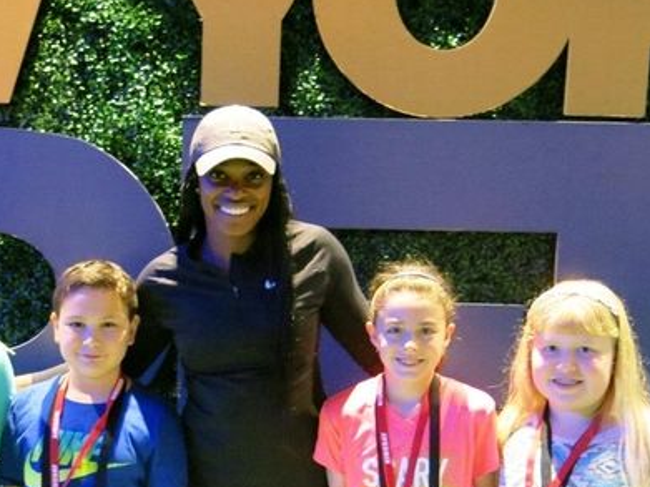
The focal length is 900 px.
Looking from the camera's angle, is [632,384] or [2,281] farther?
[2,281]

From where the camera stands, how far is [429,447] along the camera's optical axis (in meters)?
2.10

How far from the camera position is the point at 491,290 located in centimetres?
295

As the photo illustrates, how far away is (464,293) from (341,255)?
73cm

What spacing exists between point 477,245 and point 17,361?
151cm

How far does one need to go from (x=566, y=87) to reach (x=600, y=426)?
3.90 ft

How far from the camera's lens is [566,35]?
2869mm

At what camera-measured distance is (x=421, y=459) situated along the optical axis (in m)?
2.09

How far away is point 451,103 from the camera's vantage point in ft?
9.39

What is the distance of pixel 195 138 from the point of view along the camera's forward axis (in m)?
2.28

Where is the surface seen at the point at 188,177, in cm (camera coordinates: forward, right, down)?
(232, -35, -17)

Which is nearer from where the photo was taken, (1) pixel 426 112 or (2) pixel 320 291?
(2) pixel 320 291

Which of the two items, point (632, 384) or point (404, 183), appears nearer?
point (632, 384)

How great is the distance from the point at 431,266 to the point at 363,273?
213mm

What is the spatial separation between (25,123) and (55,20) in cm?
34

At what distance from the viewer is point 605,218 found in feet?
9.49

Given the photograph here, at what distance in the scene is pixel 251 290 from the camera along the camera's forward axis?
219cm

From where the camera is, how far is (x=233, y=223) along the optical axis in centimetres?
221

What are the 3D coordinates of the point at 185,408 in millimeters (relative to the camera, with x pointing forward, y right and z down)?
(2255, -355, 420)

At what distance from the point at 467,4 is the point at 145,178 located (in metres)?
1.15

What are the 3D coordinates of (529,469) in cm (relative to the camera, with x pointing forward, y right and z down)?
(209, 46, 51)
